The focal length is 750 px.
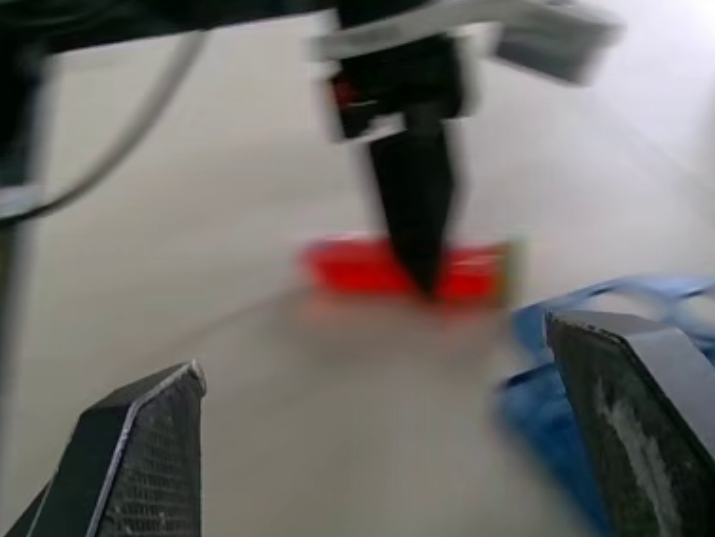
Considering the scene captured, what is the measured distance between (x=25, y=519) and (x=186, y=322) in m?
0.300

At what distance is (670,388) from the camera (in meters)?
0.071

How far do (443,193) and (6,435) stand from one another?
0.683 ft

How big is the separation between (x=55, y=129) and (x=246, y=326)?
0.852ft

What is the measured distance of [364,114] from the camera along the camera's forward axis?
318mm

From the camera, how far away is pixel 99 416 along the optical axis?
7.7 cm

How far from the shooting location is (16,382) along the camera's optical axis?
0.324m

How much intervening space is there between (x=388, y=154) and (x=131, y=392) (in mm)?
230

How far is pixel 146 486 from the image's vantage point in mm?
75

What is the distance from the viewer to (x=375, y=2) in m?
0.293

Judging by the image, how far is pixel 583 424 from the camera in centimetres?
9.4

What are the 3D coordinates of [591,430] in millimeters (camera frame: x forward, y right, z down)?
(90, 28, 20)

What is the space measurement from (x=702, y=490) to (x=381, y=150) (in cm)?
25.1

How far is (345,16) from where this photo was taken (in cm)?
29.8

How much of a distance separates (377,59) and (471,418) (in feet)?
0.491

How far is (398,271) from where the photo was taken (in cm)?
35.2

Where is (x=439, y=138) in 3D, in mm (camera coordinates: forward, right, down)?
(306, 32, -51)

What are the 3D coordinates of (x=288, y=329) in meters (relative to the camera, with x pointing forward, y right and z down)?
(0.354, -0.033, 0.030)
